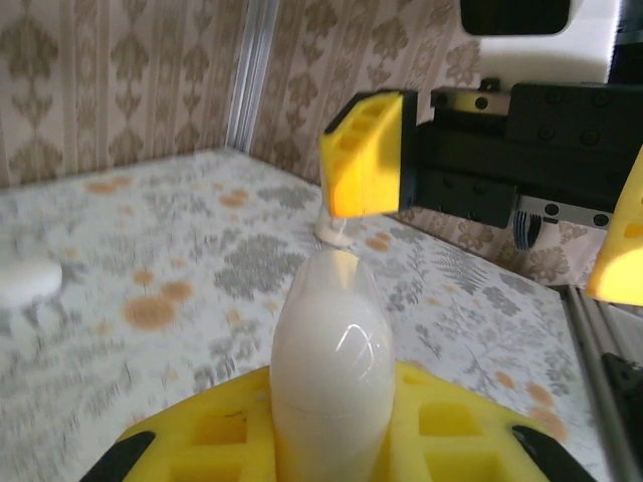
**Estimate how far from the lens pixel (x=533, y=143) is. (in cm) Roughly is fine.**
17 cm

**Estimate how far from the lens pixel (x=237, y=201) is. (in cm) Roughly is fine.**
62 cm

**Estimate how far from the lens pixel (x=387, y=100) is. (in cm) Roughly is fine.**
17 cm

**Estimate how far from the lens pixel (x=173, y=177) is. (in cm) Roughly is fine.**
64 cm

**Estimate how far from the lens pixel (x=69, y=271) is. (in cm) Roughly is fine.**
38 cm

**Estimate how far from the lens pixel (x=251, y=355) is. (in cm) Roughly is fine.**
35 cm

